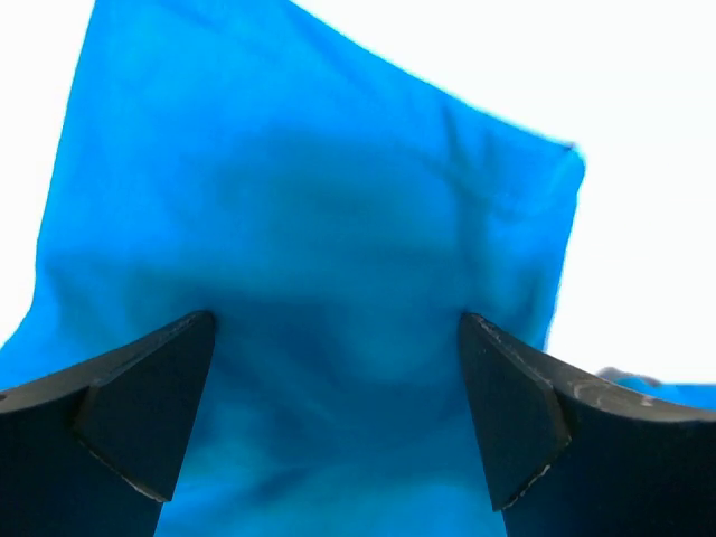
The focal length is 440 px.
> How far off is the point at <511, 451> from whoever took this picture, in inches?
4.0
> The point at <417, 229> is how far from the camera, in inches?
5.5
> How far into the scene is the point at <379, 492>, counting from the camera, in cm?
16.4
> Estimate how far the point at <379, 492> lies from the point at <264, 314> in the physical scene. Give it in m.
0.082
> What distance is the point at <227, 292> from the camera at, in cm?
14.4
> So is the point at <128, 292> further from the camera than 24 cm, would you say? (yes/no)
no
